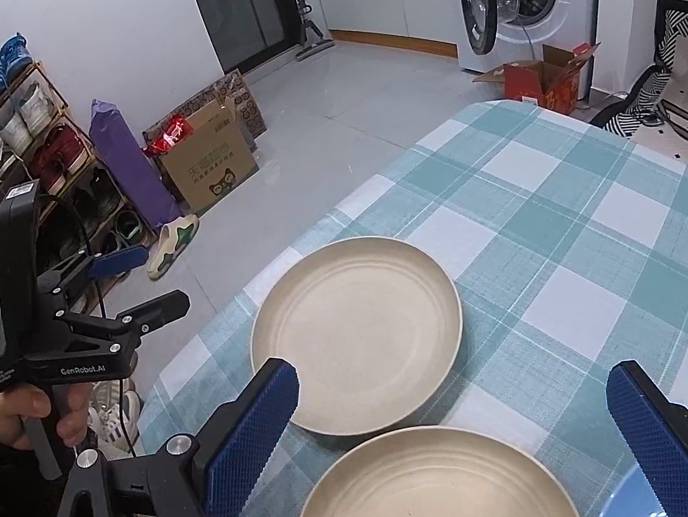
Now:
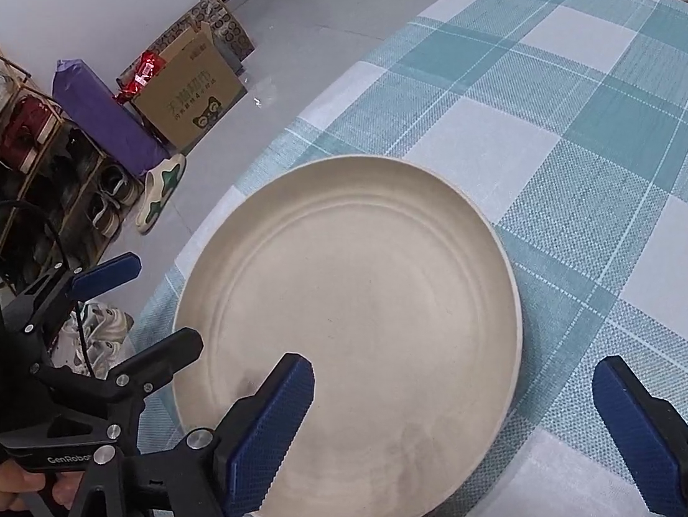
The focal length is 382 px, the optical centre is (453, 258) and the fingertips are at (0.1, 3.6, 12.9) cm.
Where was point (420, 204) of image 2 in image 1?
[413, 266]
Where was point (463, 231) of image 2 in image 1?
[436, 281]
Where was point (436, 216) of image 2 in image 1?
[422, 273]
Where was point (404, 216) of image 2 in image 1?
[402, 273]
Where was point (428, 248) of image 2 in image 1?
[416, 290]
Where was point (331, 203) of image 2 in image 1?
[358, 263]
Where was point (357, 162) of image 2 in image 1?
[377, 241]
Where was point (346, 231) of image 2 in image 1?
[369, 279]
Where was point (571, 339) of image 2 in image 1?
[491, 339]
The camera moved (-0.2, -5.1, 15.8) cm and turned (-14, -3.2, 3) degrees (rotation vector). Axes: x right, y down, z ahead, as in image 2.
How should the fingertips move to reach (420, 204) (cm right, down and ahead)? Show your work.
Match in image 1: (413, 266)
Lens distortion: small
Without the rotation = (413, 266) rotated by (14, 3.2, -3) degrees = (432, 173)
Disparity in y = 173 - 204 = -31 px
Pixels from centre = 173 - 258 = -85 px
Depth = (focal length × move down - pixels from centre × move ahead) / disparity = (382 × (-5.1) - (-85) × 15.8) / (-31) = (-1948.2 - (-1343)) / (-31) = -605.2 / (-31) = 19.5 cm
Right of the camera = (x - centre x) × depth / focal length = (420 - 453) × 19.5 / 382 = -1.7 cm
Down from the camera = (y - centre y) × depth / focal length = (204 - 258) × 19.5 / 382 = -2.8 cm
Offset = (right, down, depth) - fingertips = (-1.7, -2.8, 19.5) - (0.1, 3.6, 12.9) = (-1.8, -6.4, 6.6) cm
Between the fingers? no
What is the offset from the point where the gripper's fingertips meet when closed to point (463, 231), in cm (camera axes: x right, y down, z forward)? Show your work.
Match in image 1: (436, 281)
Lens distortion: small
Without the rotation = (436, 281) rotated by (14, 3.2, -3) degrees = (456, 187)
Disparity in y = 187 - 231 = -44 px
Pixels from centre = 187 - 258 = -71 px
Depth = (focal length × move down - pixels from centre × move ahead) / disparity = (382 × (-5.1) - (-71) × 15.8) / (-44) = (-1948.2 - (-1121.8)) / (-44) = -826.4 / (-44) = 18.8 cm
Right of the camera = (x - centre x) × depth / focal length = (463 - 453) × 18.8 / 382 = 0.5 cm
Down from the camera = (y - centre y) × depth / focal length = (231 - 258) × 18.8 / 382 = -1.3 cm
Offset = (right, down, depth) - fingertips = (0.5, -1.3, 18.8) - (0.1, 3.6, 12.9) = (0.4, -4.9, 5.9) cm
Between the fingers? no
